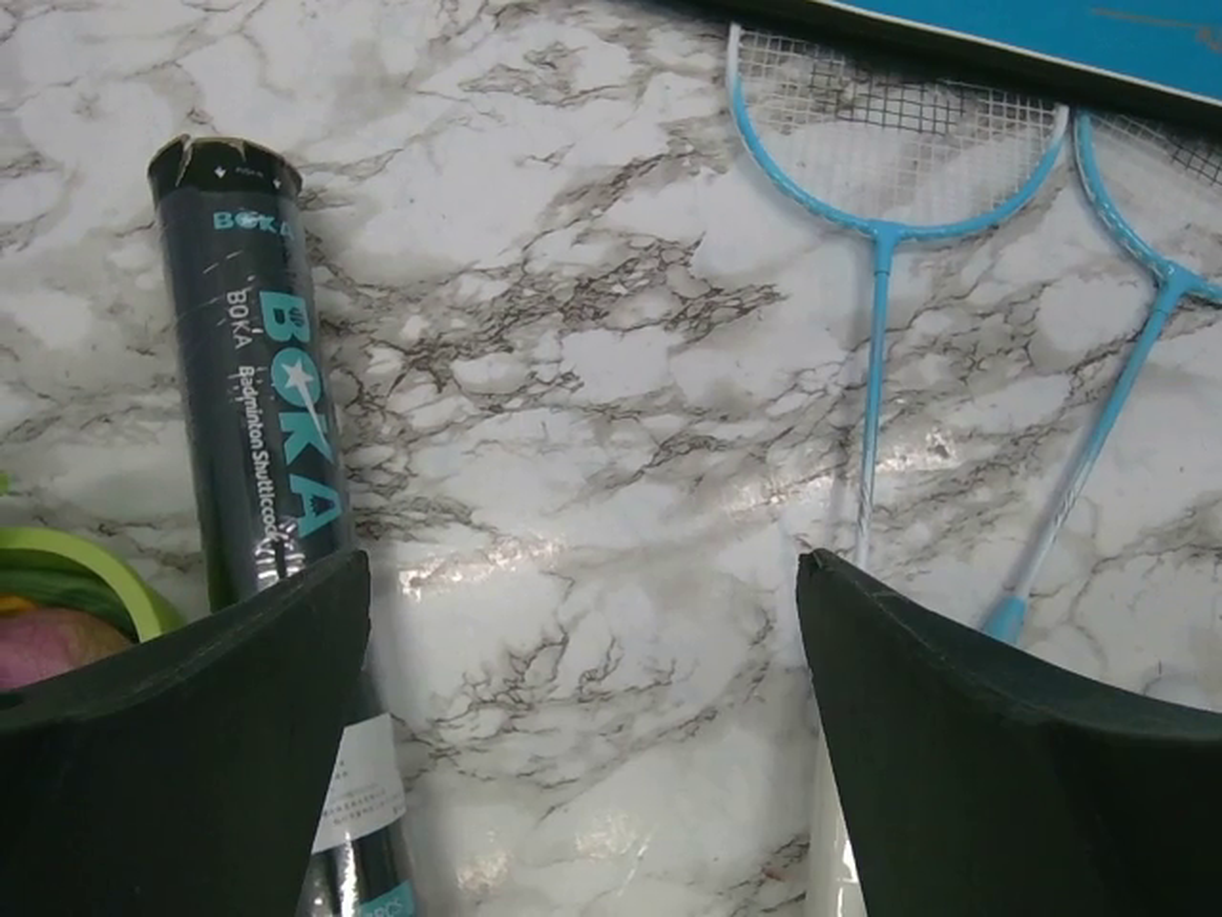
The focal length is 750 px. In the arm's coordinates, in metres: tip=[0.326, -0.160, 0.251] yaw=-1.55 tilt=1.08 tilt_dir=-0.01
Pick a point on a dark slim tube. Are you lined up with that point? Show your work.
Dark slim tube: at (260, 411)
Where the gripper would land if lowered straight down: (579, 600)
Error right in the picture ≈ -0.139 m
Error up in the picture ≈ 0.079 m
Picture right, in the arm's axes = (cos(yaw), sin(yaw)) = (cos(-1.55), sin(-1.55)) = (0.021, -1.000)
Picture up, in the arm's axes = (-sin(yaw), cos(yaw)) = (1.000, 0.021)
Move = error right · picture right + error up · picture up = -0.139 · (0.021, -1.000) + 0.079 · (1.000, 0.021) = (0.076, 0.141) m
Goal = tip + move = (0.326, -0.160) + (0.076, 0.141) = (0.402, -0.019) m
Length of the move = √(0.076² + 0.141²) = 0.160 m
Lined up (within 0.02 m)? 0.160 ≥ 0.02, so no
